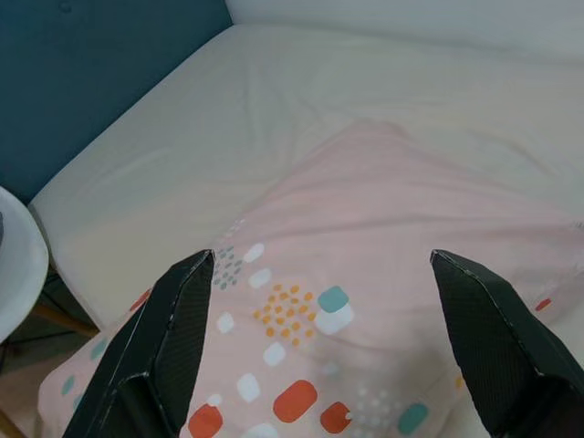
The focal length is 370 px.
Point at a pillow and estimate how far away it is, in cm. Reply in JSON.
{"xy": [327, 339], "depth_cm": 28.4}
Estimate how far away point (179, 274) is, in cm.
9.2
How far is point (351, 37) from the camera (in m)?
0.914
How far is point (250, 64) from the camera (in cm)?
97.8
